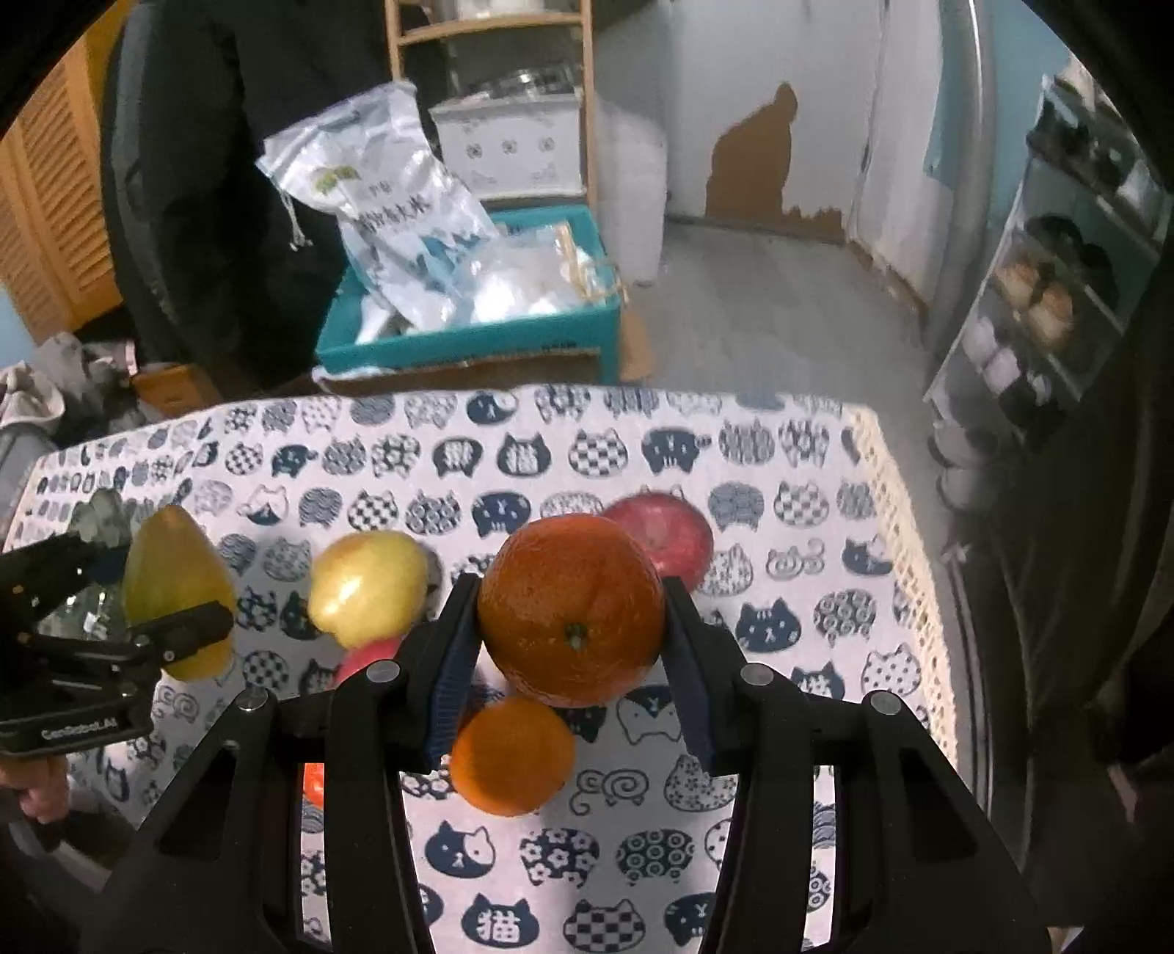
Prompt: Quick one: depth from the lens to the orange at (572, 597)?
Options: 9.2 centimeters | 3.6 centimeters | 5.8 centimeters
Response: 9.2 centimeters

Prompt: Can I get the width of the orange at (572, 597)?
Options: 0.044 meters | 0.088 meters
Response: 0.044 meters

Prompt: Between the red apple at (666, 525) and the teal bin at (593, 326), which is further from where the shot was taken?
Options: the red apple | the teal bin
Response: the teal bin

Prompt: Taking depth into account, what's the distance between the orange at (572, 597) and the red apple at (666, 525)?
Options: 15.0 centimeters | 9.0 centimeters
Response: 15.0 centimeters

